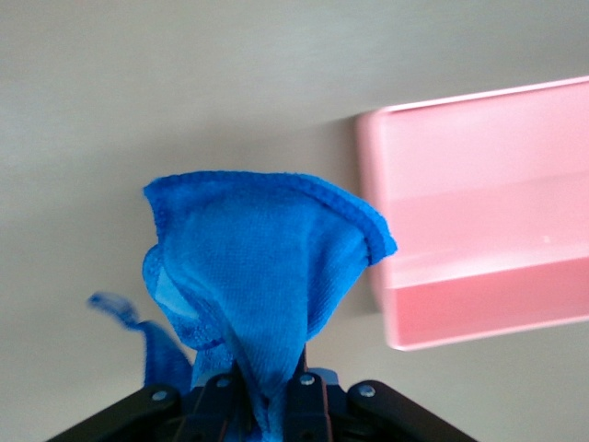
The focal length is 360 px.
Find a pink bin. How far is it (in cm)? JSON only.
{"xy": [475, 179], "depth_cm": 40.5}
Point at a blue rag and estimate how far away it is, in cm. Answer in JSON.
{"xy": [259, 255], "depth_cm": 15.4}
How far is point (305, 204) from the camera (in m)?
0.168
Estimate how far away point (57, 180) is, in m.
0.378
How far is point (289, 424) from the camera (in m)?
0.089
